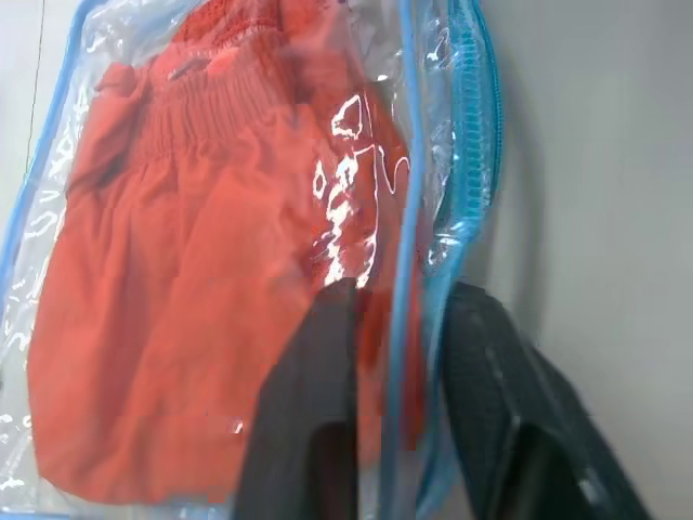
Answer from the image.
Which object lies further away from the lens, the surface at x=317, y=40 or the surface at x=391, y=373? The surface at x=317, y=40.
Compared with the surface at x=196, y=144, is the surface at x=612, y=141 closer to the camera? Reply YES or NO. YES.
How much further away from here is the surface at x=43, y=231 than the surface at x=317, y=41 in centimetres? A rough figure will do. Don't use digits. Four centimetres.
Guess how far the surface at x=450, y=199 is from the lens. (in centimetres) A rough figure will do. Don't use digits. Ten centimetres.
